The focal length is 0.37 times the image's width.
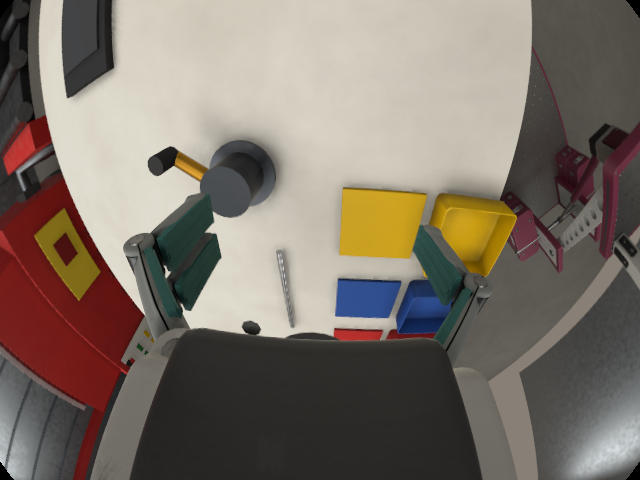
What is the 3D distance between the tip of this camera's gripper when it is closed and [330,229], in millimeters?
229

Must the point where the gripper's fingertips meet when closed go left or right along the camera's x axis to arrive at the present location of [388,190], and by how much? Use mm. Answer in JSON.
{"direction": "right", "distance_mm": 96}

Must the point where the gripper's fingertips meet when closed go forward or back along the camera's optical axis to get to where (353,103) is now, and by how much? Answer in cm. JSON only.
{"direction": "forward", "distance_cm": 11.0}

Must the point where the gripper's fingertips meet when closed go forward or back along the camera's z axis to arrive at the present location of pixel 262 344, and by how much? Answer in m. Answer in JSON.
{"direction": "back", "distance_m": 0.111}

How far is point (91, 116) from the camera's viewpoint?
0.24 m

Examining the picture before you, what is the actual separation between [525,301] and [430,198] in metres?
2.27

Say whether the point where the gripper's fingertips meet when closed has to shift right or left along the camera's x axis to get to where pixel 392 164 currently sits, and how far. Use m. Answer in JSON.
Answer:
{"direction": "right", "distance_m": 0.097}

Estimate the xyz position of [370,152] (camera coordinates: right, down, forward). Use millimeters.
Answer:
(64, -111, 280)

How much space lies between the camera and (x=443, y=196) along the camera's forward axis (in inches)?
11.35

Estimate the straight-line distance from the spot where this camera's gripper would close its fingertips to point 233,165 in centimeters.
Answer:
17.1

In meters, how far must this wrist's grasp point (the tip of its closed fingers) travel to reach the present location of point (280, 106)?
0.20

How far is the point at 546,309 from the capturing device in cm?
164.0

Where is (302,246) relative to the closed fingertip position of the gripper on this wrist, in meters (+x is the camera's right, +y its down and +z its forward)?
(-0.027, 0.015, 0.254)

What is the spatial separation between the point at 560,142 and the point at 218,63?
124.5cm

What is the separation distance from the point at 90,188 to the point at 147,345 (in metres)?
1.75

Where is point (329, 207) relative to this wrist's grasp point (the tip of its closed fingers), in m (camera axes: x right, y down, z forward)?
(0.016, -0.042, 0.204)

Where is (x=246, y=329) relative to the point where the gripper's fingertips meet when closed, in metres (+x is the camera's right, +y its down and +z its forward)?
(-0.006, 0.015, -0.107)

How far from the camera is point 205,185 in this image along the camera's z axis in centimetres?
25.6

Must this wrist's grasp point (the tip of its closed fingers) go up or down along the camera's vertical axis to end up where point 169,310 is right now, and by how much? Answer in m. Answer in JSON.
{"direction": "down", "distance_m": 0.024}

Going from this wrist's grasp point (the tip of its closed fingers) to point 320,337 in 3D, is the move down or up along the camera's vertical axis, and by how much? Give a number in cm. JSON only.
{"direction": "down", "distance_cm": 1.6}
